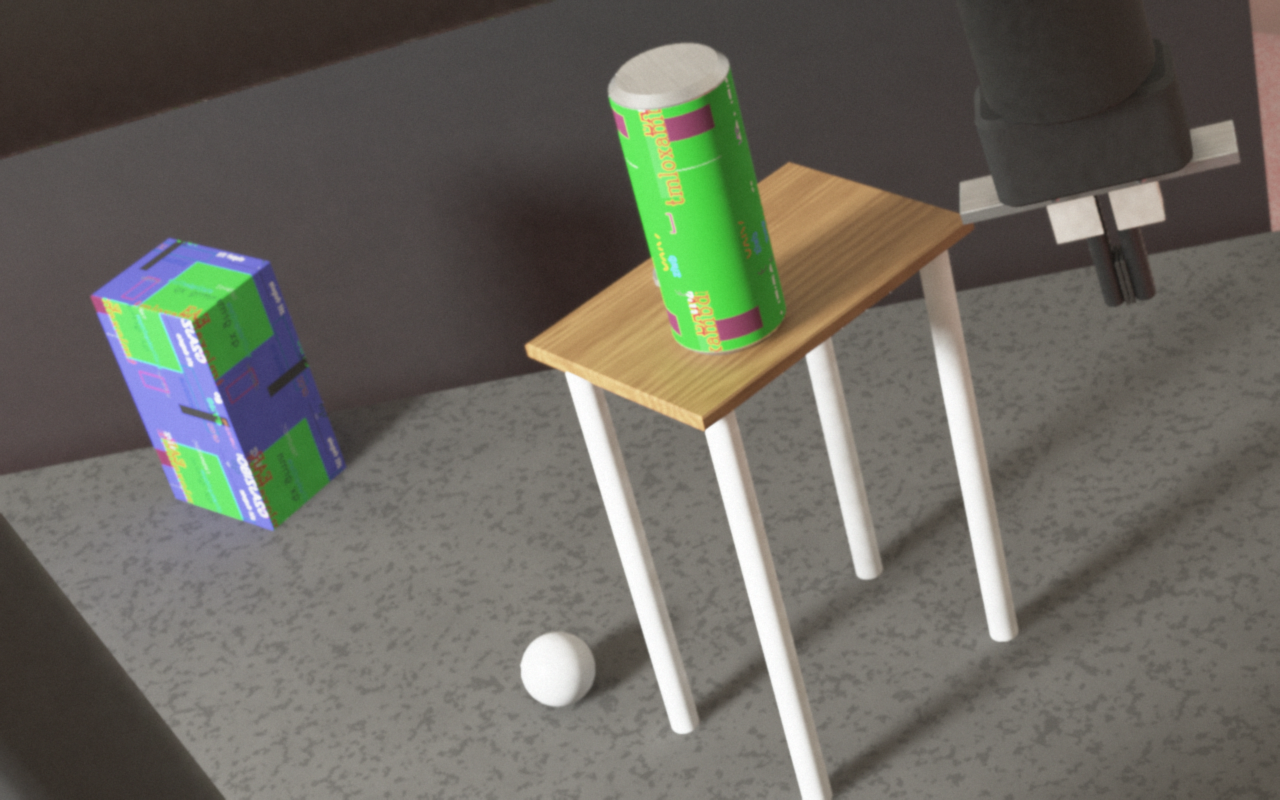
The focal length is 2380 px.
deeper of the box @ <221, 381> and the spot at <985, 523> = the box @ <221, 381>
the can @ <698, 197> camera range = 3 ft
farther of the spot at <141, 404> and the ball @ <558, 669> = the spot at <141, 404>
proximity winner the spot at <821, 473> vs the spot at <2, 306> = the spot at <821, 473>
